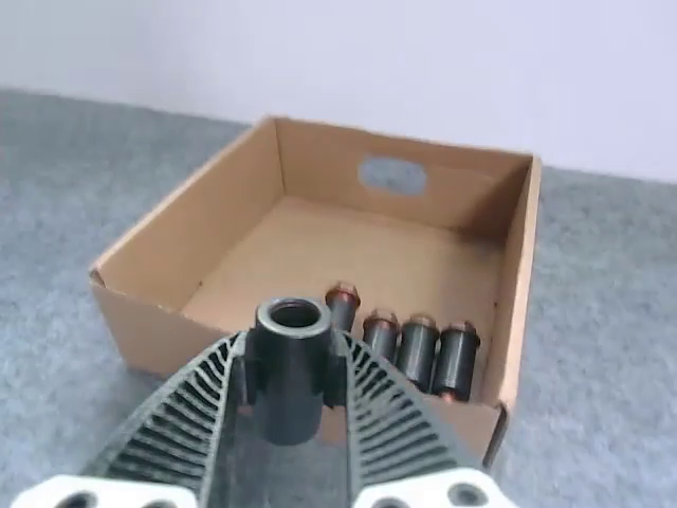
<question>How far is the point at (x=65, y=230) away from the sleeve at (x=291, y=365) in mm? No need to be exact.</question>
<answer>about 304 mm</answer>
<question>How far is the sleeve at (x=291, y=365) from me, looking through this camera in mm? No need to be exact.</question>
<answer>about 113 mm</answer>
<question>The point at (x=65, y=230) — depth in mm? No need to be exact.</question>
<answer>about 346 mm</answer>
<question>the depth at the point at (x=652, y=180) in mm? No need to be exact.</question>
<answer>about 406 mm</answer>
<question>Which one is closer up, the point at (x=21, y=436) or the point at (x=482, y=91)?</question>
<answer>the point at (x=21, y=436)</answer>
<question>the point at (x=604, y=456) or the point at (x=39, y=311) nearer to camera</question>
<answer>the point at (x=604, y=456)</answer>
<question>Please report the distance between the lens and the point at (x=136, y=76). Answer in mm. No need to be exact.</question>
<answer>about 526 mm</answer>
